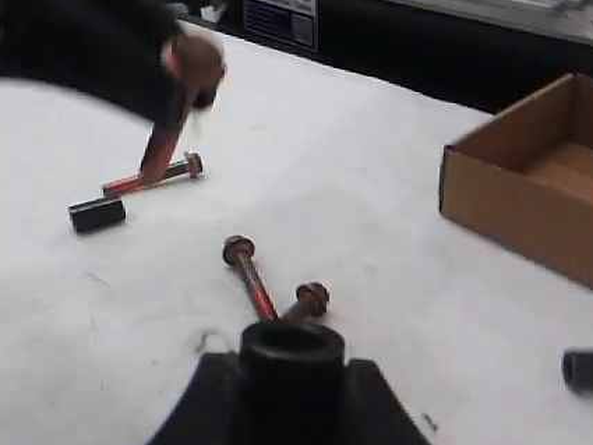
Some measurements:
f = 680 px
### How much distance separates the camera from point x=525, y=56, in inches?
The depth is 23.5 in.

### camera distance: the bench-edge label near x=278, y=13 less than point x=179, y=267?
Nope

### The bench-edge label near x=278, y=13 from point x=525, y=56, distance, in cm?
Close to 31.0 cm.

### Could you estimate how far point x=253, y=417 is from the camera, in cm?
Somewhere near 10.5 cm.

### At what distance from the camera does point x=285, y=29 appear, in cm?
I'd estimate 79.4 cm.

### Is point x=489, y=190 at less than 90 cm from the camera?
Yep

